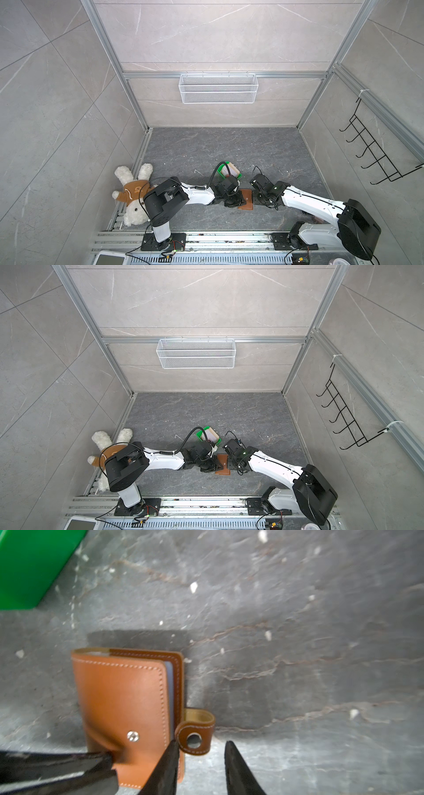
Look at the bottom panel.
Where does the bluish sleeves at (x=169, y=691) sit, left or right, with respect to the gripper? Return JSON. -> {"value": "left"}
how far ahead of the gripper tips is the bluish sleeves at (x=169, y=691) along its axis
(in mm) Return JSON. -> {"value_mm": 15}
